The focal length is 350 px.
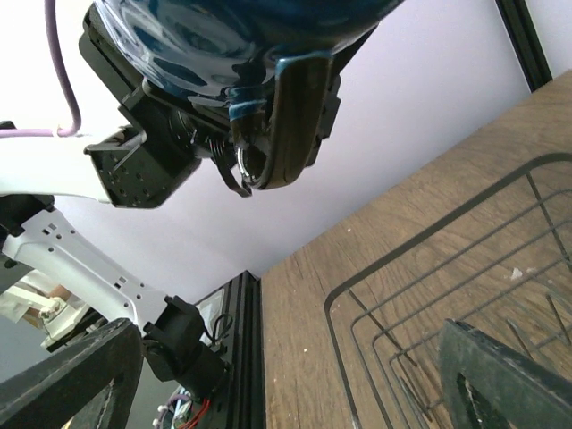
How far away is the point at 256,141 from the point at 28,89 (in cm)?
68.7

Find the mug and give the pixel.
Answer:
(241, 36)

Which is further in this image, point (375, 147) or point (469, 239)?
point (375, 147)

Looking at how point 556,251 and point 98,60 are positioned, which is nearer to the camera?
point 98,60

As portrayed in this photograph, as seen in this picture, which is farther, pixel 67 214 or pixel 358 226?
pixel 67 214

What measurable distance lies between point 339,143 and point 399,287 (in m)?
0.362

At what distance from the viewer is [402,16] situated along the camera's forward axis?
25.44 inches

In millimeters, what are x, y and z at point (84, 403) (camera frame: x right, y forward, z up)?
(-40, 70, -38)

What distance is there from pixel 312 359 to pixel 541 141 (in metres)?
0.461

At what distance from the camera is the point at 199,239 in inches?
30.45

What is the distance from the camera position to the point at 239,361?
51.7 centimetres

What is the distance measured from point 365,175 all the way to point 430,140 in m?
0.152

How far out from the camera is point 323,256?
63.6 cm

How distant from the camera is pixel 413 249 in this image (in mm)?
498

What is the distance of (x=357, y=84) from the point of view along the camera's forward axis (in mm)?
683

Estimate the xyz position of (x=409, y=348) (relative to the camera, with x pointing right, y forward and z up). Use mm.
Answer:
(133, 369, -142)

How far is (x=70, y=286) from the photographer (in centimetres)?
41.7

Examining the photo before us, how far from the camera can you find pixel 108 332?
0.082 meters
